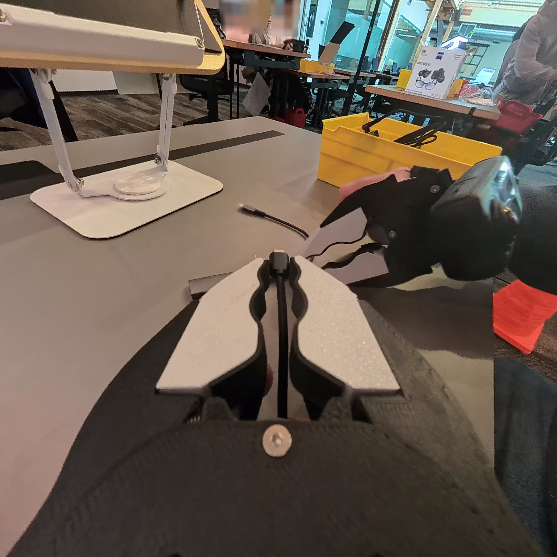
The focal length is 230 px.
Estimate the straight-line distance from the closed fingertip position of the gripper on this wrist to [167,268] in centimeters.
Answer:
16.7

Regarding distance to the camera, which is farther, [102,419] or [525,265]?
[525,265]

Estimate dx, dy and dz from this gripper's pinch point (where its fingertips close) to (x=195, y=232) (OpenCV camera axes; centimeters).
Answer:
(-11.1, -5.0, 16.7)

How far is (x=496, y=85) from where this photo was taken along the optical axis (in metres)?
1.641

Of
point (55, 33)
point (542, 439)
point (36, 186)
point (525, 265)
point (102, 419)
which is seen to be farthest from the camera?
point (36, 186)

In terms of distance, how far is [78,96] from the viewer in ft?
11.136

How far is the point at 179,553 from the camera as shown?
36mm

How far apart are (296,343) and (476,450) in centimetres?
4.8

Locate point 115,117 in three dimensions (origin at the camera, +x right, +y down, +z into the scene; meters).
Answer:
(-2.055, -2.033, 2.949)

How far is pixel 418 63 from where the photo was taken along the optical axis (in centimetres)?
145.7

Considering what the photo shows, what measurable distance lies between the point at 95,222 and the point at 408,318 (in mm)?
386

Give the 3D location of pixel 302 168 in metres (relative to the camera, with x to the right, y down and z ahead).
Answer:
(0.054, -0.248, 0.526)

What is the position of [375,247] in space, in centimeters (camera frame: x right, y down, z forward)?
(9.1, -2.9, 22.0)

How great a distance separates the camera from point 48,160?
401mm

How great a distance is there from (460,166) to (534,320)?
48.06 inches

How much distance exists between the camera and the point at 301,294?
9.7 centimetres

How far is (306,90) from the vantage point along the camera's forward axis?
2.899 m

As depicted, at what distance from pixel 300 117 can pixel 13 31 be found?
370.3cm

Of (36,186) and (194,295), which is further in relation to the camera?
(36,186)

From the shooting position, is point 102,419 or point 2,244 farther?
point 2,244

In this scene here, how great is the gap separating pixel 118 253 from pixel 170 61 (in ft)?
0.765

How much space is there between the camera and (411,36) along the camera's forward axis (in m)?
4.986

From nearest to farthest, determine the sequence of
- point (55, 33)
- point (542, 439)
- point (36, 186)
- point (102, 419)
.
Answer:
point (102, 419) → point (55, 33) → point (542, 439) → point (36, 186)

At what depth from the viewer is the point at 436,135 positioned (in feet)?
1.577

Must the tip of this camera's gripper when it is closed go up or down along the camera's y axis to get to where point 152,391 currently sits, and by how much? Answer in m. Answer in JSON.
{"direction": "down", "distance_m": 0.041}

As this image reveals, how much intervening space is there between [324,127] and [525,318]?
1334 millimetres

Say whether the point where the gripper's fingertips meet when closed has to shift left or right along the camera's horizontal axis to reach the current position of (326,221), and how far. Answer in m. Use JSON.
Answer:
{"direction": "right", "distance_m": 0.044}
